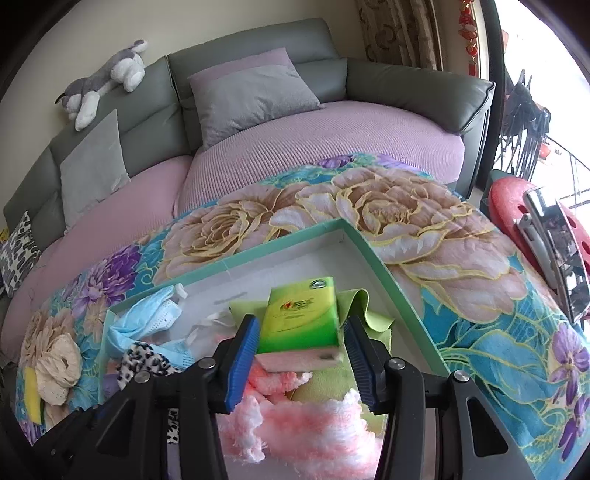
Which is at less depth: the thin lime-green cloth at (368, 313) or pixel (190, 393)? Answer in JSON.
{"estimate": "pixel (190, 393)"}
Distance from pixel (296, 386) to the thin lime-green cloth at (368, 313) (inches)? Roughly is fine. Answer in JSON.
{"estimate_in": 3}
Nearer to camera: pixel (296, 386), or pixel (419, 83)? Answer in JSON.
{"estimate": "pixel (296, 386)"}
